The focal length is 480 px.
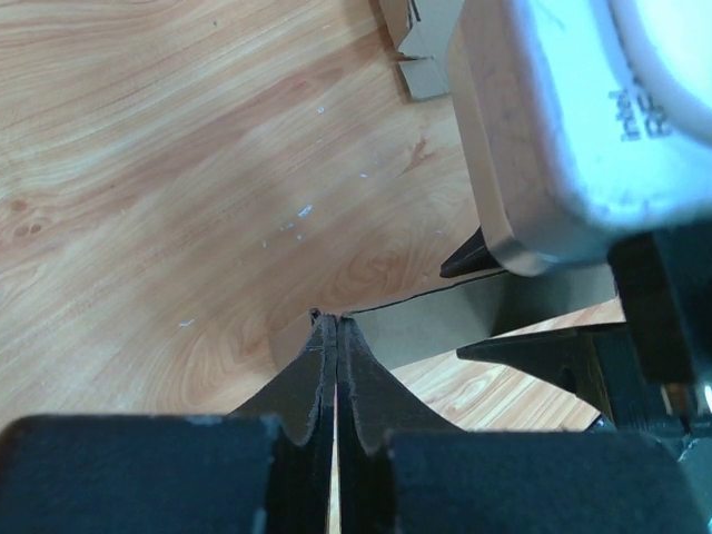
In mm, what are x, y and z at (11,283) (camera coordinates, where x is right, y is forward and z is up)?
(-144, 194, -7)

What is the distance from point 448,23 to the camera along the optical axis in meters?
0.280

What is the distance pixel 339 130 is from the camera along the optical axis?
0.253 m

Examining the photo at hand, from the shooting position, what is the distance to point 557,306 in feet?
0.626

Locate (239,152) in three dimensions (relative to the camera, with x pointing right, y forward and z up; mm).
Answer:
(-57, 232, 55)

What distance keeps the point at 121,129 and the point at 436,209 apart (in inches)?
6.48

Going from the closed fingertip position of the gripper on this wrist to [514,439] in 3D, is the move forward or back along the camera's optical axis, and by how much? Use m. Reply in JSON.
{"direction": "back", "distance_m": 0.116}

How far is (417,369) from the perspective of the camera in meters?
0.264

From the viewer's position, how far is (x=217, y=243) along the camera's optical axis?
0.744 ft

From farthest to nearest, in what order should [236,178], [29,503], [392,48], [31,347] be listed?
1. [392,48]
2. [236,178]
3. [31,347]
4. [29,503]

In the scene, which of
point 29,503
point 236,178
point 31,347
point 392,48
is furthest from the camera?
point 392,48

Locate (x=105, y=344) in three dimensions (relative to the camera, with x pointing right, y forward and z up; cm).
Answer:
(-11.0, 20.7, -3.4)

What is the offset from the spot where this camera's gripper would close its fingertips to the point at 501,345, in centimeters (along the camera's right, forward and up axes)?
(5.8, 2.4, -0.9)

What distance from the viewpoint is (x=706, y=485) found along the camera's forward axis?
33.7 cm

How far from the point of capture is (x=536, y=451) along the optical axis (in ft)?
0.107

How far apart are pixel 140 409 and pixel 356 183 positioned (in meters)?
0.152

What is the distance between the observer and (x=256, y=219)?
234 mm

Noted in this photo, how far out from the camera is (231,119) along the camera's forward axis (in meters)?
0.232

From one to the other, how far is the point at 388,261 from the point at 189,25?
0.152 metres

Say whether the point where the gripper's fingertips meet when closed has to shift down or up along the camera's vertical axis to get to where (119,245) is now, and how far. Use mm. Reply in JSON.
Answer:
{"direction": "up", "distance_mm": 29}

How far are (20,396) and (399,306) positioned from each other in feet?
0.535

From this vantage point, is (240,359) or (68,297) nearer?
(68,297)

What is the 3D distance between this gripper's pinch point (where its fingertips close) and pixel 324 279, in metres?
0.098

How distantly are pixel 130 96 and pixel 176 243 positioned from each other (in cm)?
6.9

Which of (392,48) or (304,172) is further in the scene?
(392,48)

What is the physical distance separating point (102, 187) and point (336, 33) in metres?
0.142
